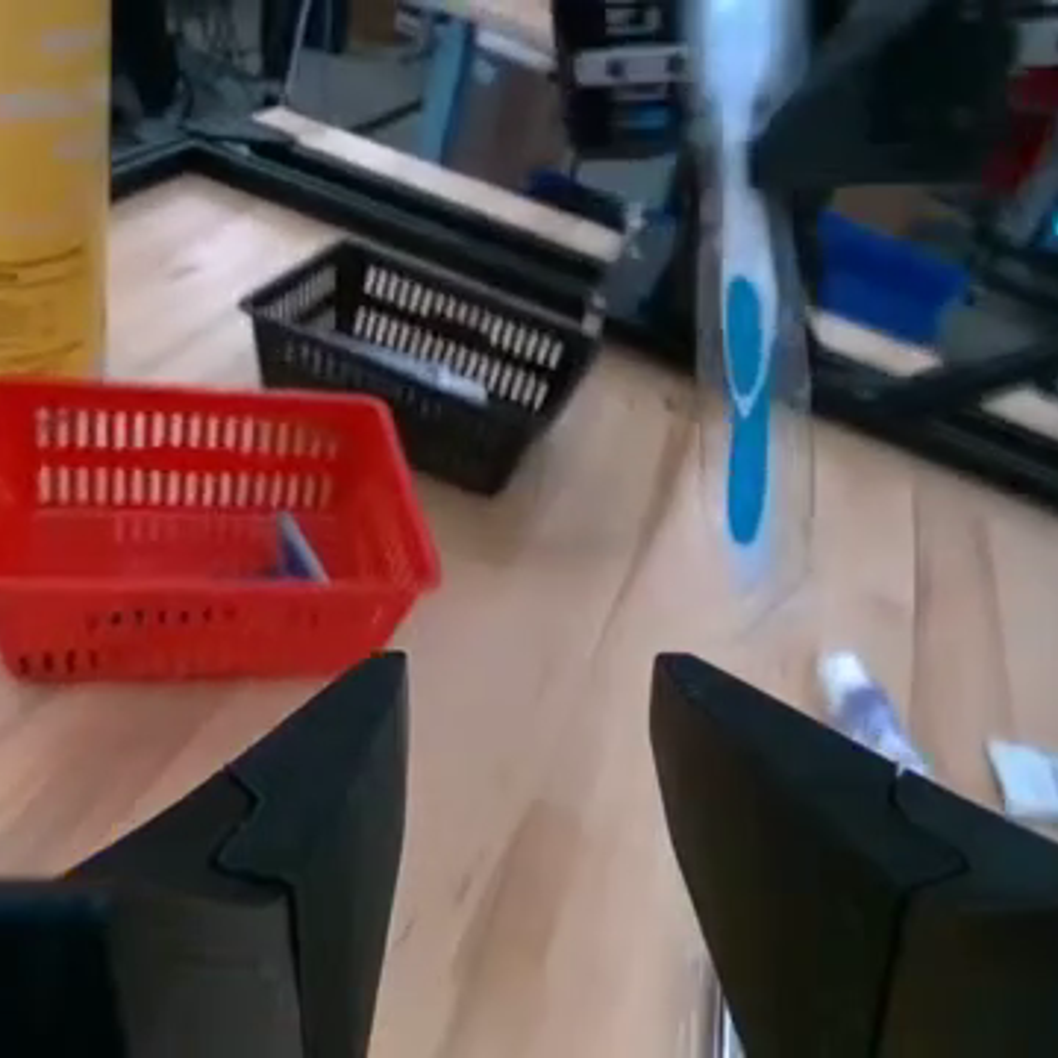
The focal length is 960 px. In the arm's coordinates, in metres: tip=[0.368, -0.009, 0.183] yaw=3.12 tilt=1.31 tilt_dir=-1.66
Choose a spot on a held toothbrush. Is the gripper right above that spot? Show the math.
Held toothbrush: pixel (745, 351)
Spot straight below the gripper: below the image
Gap right in the image ~ 0.059 m
Gap up in the image ~ 0.127 m
Image right, in the arm's axes = (cos(yaw), sin(yaw)) = (cos(3.12), sin(3.12)) = (-1.000, 0.022)
Image up, in the arm's axes = (-sin(yaw), cos(yaw)) = (-0.022, -1.000)
Move = gap right * image right + gap up * image up = 0.059 * (-1.000, 0.022) + 0.127 * (-0.022, -1.000) = (-0.062, -0.126) m
Goal = tip + move = (0.368, -0.009) + (-0.062, -0.126) = (0.306, -0.135) m
Distance to move = sqrt((-0.062)**2 + (-0.126)**2) = 0.140 m
Lined up (within 0.02 m)? 0.140 >= 0.02, so no
